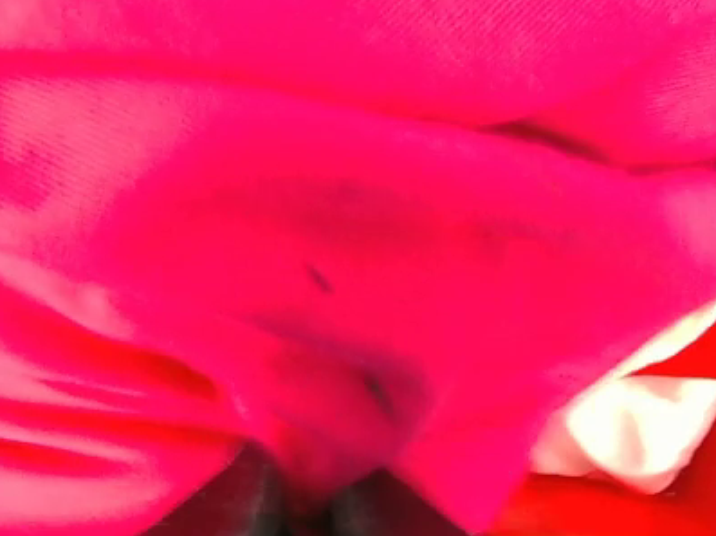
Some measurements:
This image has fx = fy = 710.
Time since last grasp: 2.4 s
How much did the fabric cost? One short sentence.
The photo can't tell me its price.
Straight-line distance, the surface at (x=143, y=269) to the surface at (x=266, y=184)?
about 22 millimeters
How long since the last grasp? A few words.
2.4 seconds
Straight-line distance, the surface at (x=585, y=405) to the point at (x=271, y=165)?
about 155 millimeters
How much is the distance from the surface at (x=541, y=116) to the surface at (x=421, y=194)?
about 21 millimeters
Measure the surface at (x=637, y=295) to the surface at (x=136, y=35), straight line.
about 90 millimeters
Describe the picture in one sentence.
A close-up of rumpled bright pink fabric, with a white crumpled piece and a red surface at the lower right and dark gripper tips at the bottom edge.
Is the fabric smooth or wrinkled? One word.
Wrinkled
